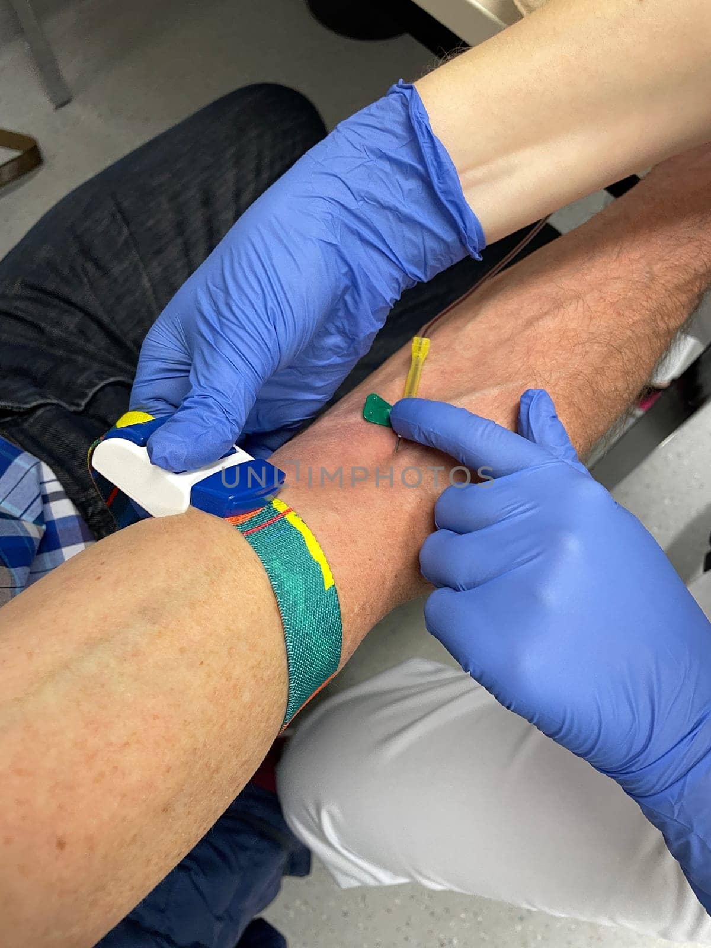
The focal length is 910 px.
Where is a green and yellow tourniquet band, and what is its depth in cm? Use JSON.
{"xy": [297, 596], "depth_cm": 34.6}
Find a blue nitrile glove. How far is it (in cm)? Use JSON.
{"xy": [304, 285], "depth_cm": 40.1}
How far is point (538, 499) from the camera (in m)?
0.388
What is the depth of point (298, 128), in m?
0.564
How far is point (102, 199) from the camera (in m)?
0.513
